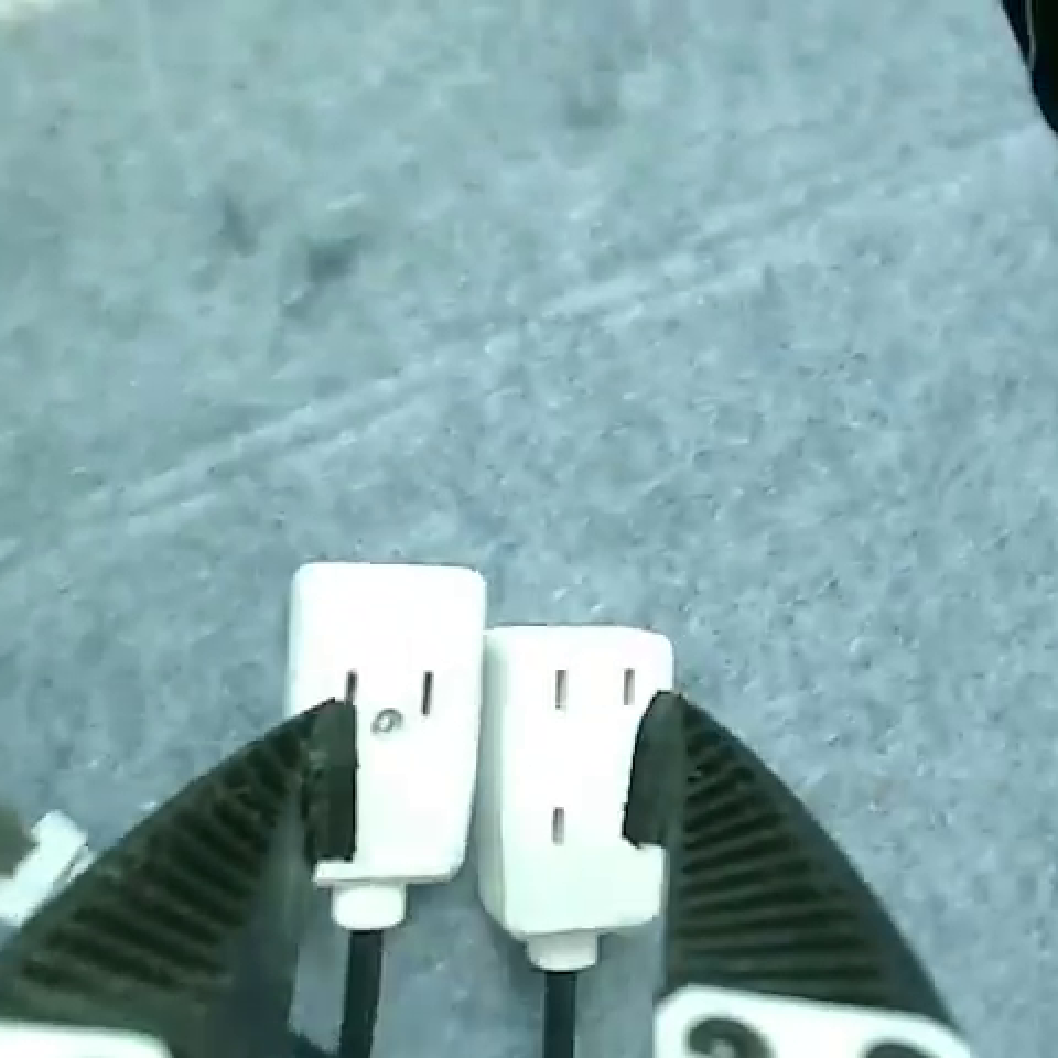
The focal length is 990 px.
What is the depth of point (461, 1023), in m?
0.175
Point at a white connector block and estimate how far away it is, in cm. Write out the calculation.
Pixel: (569, 688)
Opposite edges: (564, 969), (580, 626)
Size in pixels = sqrt((580 - 564)^2 + (969 - 626)^2) = 343 px
Real size: about 5.6 cm
Depth = focal length * real size / size in pixels = 990 * 5.6 / 343 = 16.2 cm
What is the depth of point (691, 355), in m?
0.190
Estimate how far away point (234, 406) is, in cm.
17.1
